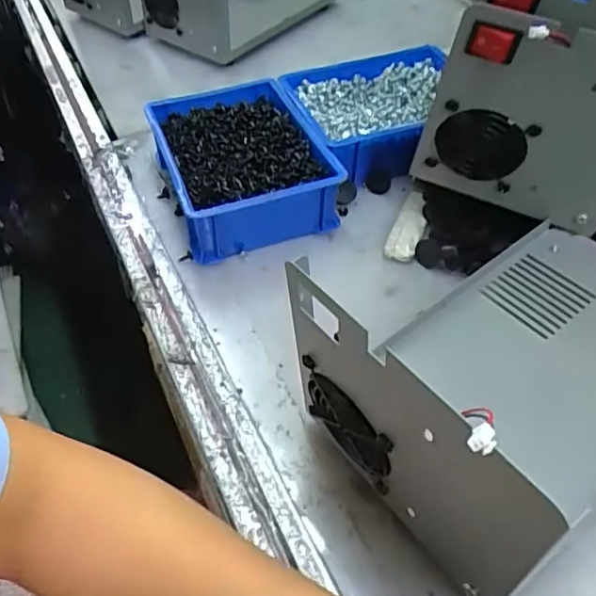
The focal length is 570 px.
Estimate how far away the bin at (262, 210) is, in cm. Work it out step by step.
Opposite edges: (176, 200), (335, 156)
Real size ~ 16.3 cm
Size in pixels = sqrt((335 - 176)**2 + (200 - 156)**2) = 165 px
Depth = focal length * real size / size in pixels = 570 * 16.3 / 165 = 56.3 cm
